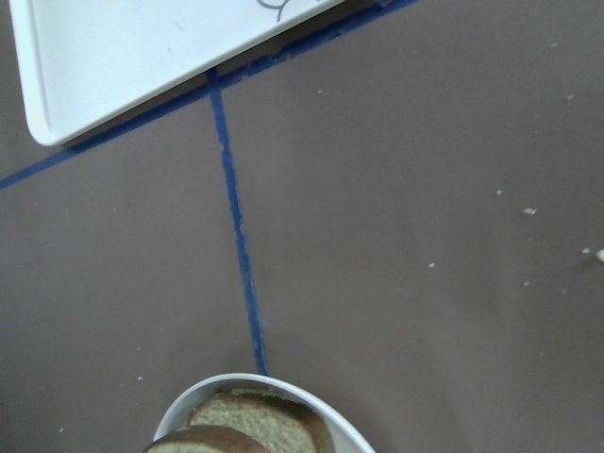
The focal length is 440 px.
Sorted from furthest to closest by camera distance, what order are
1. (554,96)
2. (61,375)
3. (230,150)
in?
(61,375), (230,150), (554,96)

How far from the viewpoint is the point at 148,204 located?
0.350 m

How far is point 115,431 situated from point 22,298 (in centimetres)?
16.9

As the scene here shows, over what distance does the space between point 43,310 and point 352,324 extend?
1.041 feet

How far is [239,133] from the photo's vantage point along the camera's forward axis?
30.7cm

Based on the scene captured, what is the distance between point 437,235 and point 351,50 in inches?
4.87

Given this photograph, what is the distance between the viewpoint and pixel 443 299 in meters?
0.247

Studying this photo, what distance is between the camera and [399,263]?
25.8 centimetres

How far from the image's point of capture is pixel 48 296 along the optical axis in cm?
41.6

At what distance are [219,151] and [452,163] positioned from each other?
16.3cm

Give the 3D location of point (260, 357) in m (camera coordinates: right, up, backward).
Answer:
(-0.030, -0.092, -0.305)

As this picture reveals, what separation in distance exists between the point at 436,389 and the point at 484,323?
0.048 m

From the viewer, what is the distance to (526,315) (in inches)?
8.97

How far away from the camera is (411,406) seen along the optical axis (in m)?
0.257

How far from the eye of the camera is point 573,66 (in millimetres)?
215

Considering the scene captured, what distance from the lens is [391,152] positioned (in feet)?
0.845

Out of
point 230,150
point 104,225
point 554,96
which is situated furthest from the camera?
point 104,225

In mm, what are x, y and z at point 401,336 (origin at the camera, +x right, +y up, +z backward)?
(58, -66, -259)

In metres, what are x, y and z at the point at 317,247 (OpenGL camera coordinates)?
(0.009, -0.015, -0.282)

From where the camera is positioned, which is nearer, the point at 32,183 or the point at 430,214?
the point at 430,214

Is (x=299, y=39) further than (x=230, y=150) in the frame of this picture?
No

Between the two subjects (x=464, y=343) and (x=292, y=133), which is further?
(x=292, y=133)

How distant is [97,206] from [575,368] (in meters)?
0.364
